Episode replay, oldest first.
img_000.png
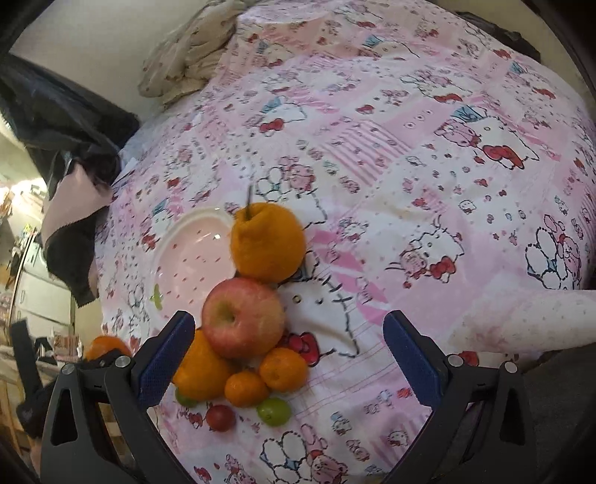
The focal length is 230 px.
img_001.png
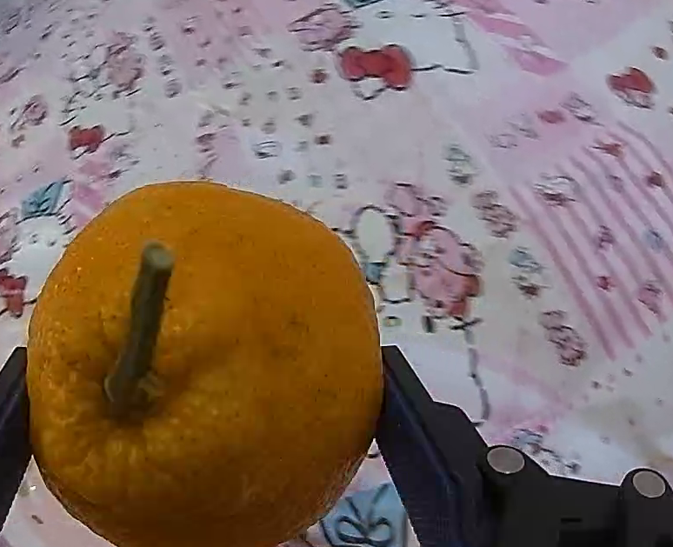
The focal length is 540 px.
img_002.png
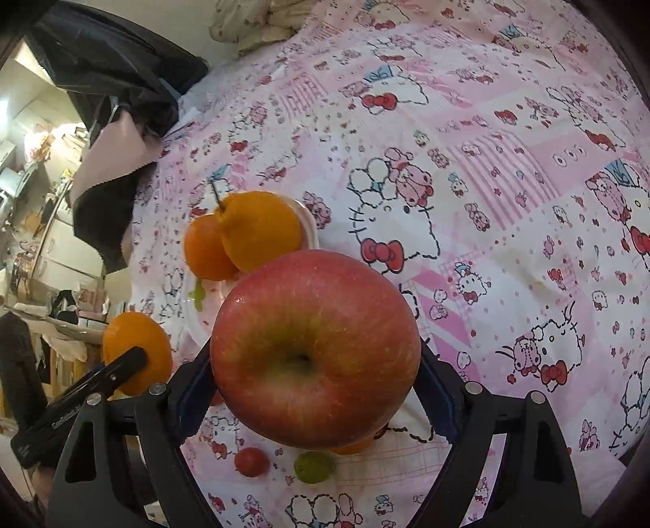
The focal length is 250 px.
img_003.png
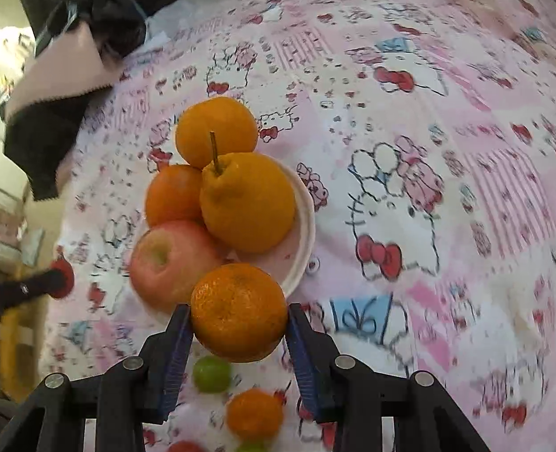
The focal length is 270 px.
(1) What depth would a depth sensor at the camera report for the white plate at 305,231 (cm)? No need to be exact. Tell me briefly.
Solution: Looks like 23 cm.
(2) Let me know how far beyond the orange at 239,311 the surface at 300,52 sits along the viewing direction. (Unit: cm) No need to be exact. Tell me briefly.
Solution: by 26 cm
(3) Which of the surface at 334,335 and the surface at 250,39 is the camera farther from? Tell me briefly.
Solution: The surface at 250,39 is further away.
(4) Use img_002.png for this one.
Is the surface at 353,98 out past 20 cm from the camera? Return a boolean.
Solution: True
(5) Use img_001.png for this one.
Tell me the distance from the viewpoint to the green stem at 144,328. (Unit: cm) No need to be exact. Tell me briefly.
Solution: Close to 7 cm.
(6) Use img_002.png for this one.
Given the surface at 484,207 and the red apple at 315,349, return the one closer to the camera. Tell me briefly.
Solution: It's the red apple at 315,349.
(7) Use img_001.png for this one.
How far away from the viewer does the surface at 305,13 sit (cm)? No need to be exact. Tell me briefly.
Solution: I'd say 38 cm.
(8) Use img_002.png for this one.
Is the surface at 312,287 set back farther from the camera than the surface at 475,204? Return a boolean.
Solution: False
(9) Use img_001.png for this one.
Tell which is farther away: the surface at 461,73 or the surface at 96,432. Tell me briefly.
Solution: That would be the surface at 461,73.
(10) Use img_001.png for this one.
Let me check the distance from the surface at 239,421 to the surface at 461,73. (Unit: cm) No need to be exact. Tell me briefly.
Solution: Best guess: 29 cm.
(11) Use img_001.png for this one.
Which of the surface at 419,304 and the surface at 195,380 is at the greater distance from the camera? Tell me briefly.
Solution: The surface at 419,304, I'd say.
